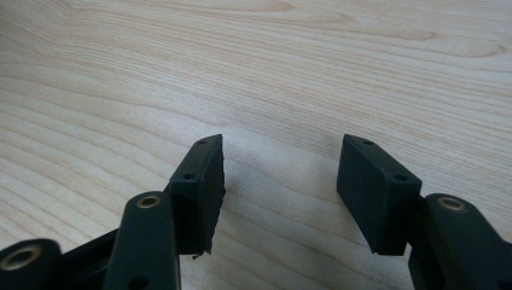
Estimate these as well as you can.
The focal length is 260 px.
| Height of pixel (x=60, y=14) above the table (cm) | 0.0 |
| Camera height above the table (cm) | 10.8 |
